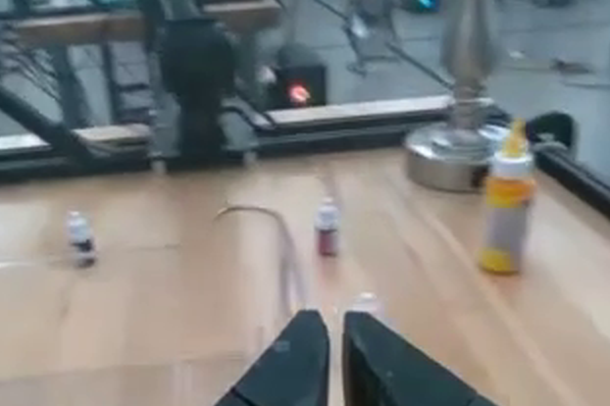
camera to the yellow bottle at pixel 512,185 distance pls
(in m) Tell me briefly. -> The yellow bottle at pixel 512,185 is at a depth of 0.467 m.
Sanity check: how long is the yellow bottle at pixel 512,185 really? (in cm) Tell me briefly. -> The longest side of the yellow bottle at pixel 512,185 is approximately 11.6 cm.
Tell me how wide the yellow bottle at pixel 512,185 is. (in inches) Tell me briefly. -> The yellow bottle at pixel 512,185 has a width of 1.4 in.
